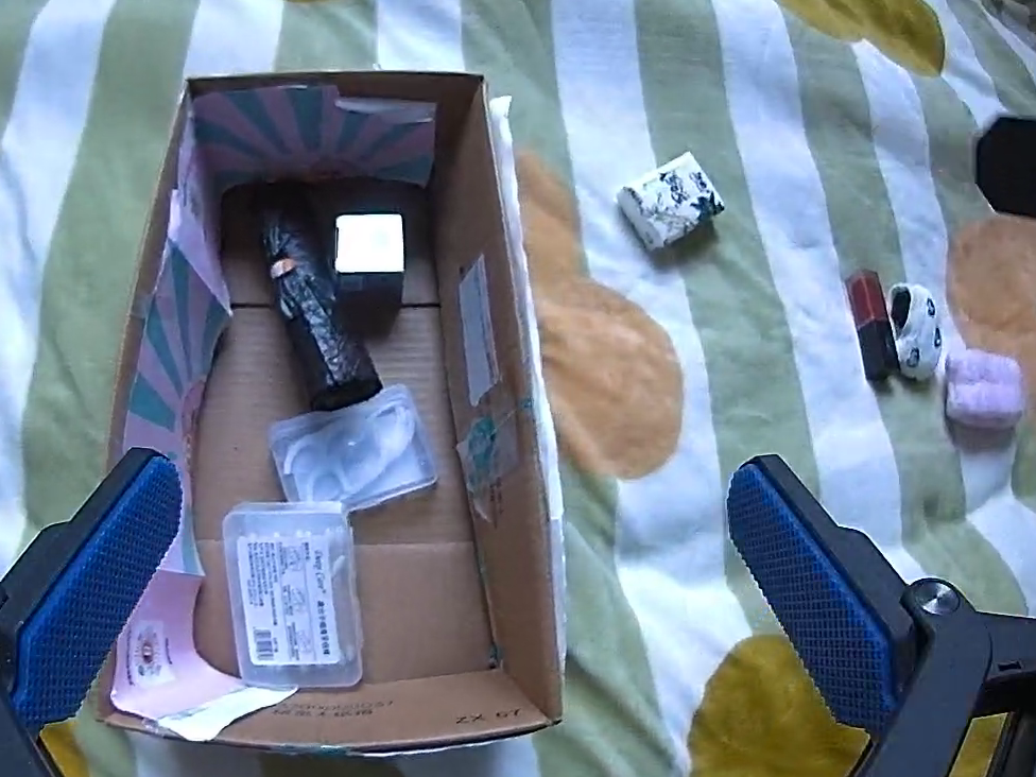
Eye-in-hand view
Operator: If you use the cardboard box near <511, 366> as a reference, is the black tube on the left or the right in the photo? Format: JSON
Robot: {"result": "left"}
Operator: Compared to the red lipstick, is the white patterned packet down or up on screen? Format: JSON
Robot: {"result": "up"}
Operator: For grasp planning: is the width of the small dark box near <369, 252> less than 8 cm? Format: JSON
Robot: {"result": true}
Operator: Would a person carrying the red lipstick over to the black tube have to move it toward the right or the left side of the photo? Format: JSON
Robot: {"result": "left"}
Operator: in the photo, does the white patterned packet have to go down or up to get to the cardboard box near <511, 366>? Format: JSON
Robot: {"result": "down"}
Operator: For the white patterned packet to end up at the small dark box near <369, 252>, does it shift right or left? Format: JSON
Robot: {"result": "left"}
Operator: depth relative to the camera, the white patterned packet vs the cardboard box near <511, 366>: farther or closer? Format: JSON
Robot: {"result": "farther"}
